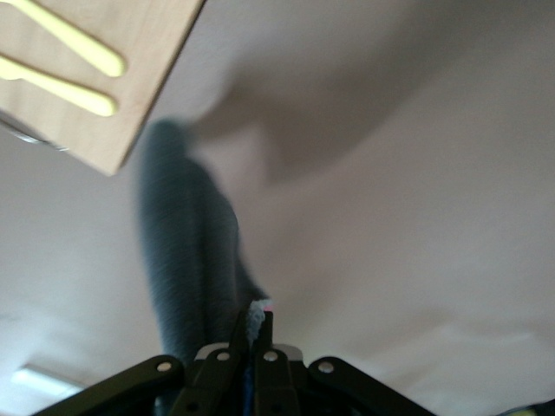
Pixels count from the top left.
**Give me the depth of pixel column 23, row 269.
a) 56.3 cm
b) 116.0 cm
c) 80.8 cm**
a

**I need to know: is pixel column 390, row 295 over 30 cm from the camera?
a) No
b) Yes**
b

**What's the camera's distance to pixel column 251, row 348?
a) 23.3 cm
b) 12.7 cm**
b

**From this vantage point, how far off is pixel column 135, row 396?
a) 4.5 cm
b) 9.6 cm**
b

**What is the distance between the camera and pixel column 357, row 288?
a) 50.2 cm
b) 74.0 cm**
a

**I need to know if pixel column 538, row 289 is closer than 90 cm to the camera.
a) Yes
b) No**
a

